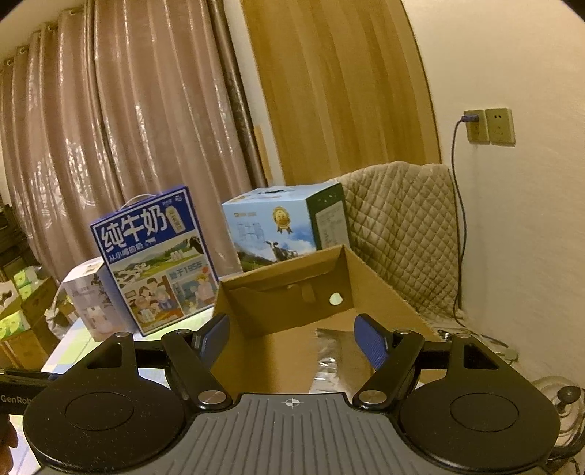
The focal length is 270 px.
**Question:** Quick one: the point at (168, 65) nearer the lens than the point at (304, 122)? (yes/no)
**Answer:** No.

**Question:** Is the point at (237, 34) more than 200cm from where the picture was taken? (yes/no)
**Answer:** No.

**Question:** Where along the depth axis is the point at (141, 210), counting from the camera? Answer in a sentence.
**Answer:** The camera sees the point at (141, 210) at a depth of 49.5cm.

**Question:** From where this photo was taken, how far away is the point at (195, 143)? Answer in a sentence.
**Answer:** From the lens, the point at (195, 143) is about 137.6cm away.

